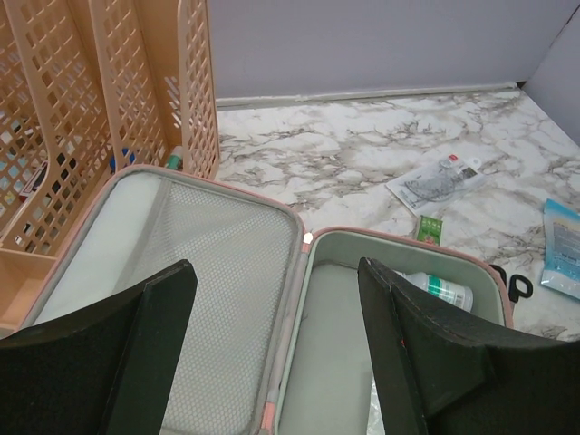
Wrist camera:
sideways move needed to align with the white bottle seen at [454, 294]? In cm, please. 19.8 cm to the right
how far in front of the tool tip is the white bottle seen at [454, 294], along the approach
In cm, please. ~11.9 cm
